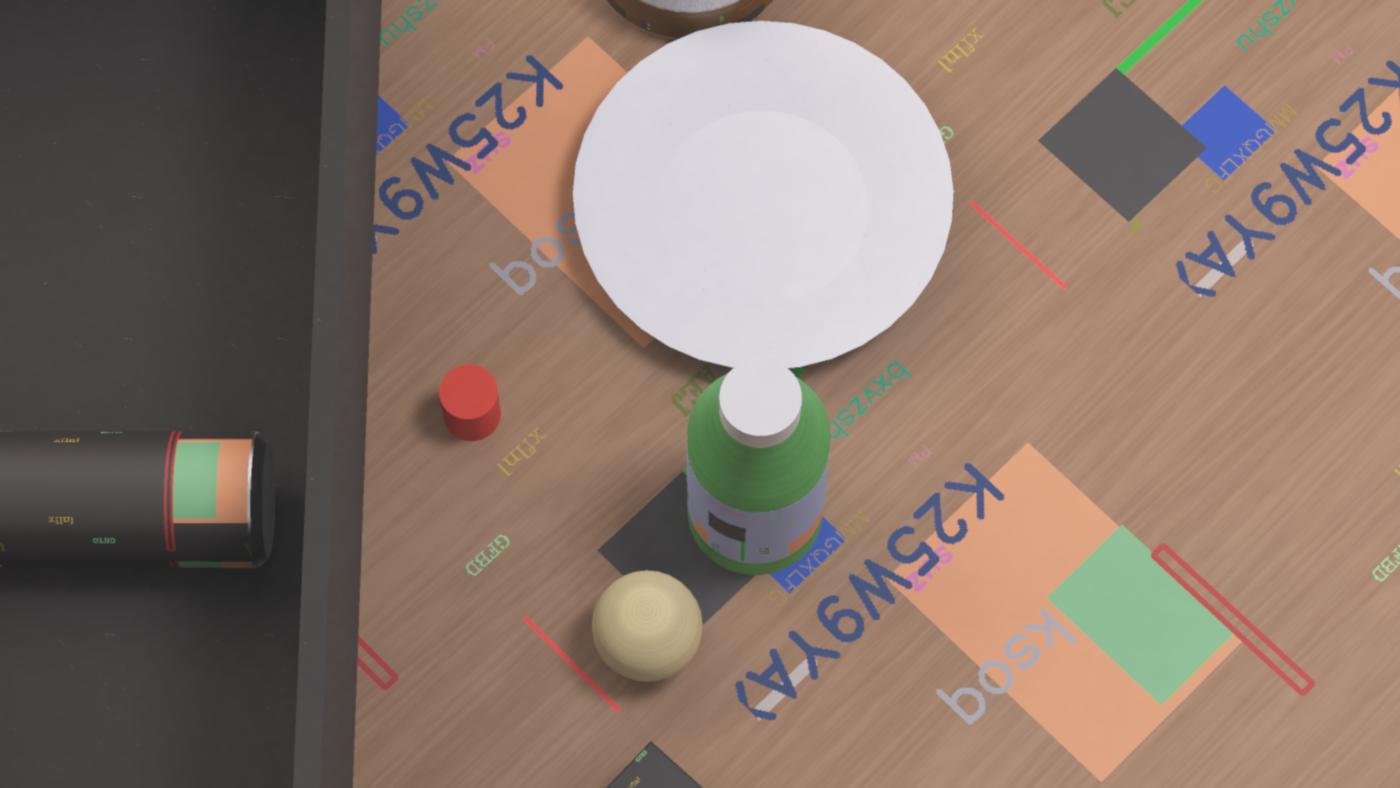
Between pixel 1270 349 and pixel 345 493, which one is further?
pixel 1270 349

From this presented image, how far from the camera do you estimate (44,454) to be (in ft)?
4.628

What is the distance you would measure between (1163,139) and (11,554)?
0.497 meters

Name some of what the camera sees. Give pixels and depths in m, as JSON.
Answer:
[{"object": "cap", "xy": [470, 402], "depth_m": 1.448}, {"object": "ball", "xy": [647, 626], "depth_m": 1.400}]

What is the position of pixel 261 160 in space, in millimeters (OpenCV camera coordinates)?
(-180, -96, 1510)

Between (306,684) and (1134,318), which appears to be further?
(1134,318)

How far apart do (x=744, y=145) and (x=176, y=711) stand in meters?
0.327

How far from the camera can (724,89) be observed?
151.5 centimetres

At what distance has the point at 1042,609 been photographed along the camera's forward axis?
1.446 m

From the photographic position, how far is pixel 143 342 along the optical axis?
148.2 cm

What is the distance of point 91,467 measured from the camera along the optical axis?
140.7 cm

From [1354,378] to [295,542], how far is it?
430 mm

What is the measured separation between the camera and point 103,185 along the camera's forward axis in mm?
1506

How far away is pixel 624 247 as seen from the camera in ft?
4.878

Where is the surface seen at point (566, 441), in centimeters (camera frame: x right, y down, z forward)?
(-5.3, 1.9, 147.0)

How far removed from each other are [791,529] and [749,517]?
0.029 m

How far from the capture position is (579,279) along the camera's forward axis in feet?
4.905

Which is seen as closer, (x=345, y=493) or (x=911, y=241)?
(x=345, y=493)
